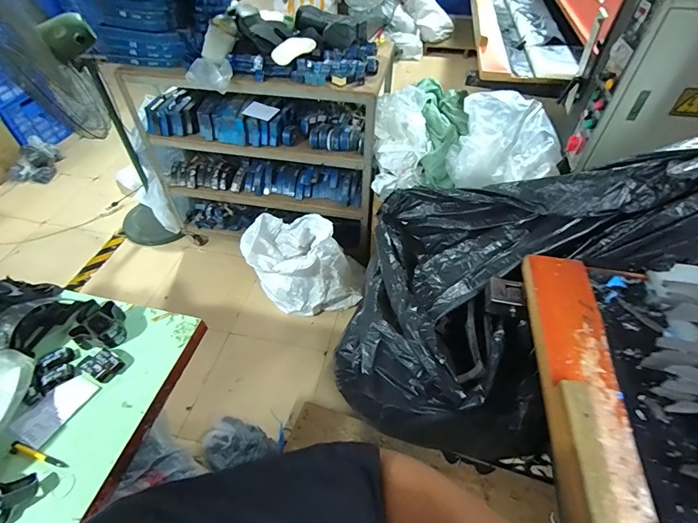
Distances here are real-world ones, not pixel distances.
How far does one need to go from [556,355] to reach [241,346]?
1.453 metres

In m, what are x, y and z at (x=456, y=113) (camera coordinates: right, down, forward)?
(0.460, -0.635, 1.598)

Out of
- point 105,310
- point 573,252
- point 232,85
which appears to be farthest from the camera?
point 232,85

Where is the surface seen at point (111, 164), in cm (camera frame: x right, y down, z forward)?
(-156.4, -64.0, 245.5)

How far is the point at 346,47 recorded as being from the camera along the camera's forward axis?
1513mm

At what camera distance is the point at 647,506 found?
19.17 inches

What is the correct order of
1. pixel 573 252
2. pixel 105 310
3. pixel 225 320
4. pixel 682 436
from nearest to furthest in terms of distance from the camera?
pixel 682 436, pixel 573 252, pixel 105 310, pixel 225 320

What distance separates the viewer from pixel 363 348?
2.924 ft

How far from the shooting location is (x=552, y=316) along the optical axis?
688 mm

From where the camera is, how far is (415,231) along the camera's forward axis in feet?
3.727

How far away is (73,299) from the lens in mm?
1043

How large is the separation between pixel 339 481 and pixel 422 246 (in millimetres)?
895

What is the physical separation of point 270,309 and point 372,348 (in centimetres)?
111.0

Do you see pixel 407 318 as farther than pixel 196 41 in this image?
No

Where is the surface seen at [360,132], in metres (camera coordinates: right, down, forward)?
(0.050, -0.554, 1.605)

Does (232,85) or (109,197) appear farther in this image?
(109,197)

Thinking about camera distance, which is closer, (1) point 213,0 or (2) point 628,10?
(2) point 628,10

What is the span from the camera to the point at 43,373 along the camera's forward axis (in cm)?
85.3

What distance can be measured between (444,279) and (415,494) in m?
0.717

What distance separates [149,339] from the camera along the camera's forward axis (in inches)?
37.71

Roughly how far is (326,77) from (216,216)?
3.398 feet

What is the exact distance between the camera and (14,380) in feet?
2.616

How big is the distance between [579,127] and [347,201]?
99.2 centimetres
